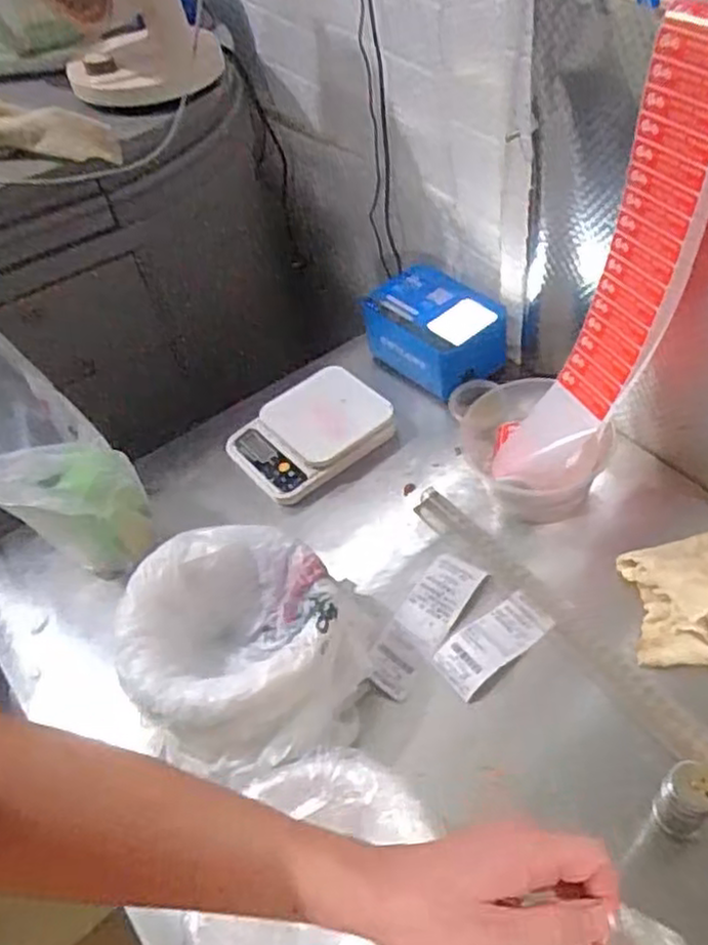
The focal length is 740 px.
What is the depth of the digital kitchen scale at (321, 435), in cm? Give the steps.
Endpoints: (248, 476), (374, 390)
True size ≈ 19.7 cm
Apparent size = √((374 - 248)² + (476 - 390)²) = 153 px
Distance = focal length · true size / apparent size = 740 · 19.7 / 153 = 95.3 cm
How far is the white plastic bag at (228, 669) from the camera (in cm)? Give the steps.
Endpoints: (114, 636), (374, 636)
True size ≈ 24.8 cm
Apparent size = 374 - 114 = 260 px
Distance = focal length · true size / apparent size = 740 · 24.8 / 260 = 70.6 cm
